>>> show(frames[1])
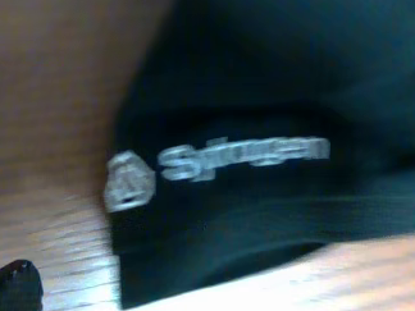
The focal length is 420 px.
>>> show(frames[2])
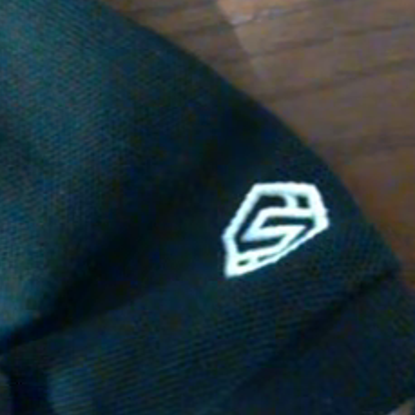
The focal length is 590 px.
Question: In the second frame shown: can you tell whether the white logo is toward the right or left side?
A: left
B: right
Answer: B

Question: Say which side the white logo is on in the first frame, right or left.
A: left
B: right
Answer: A

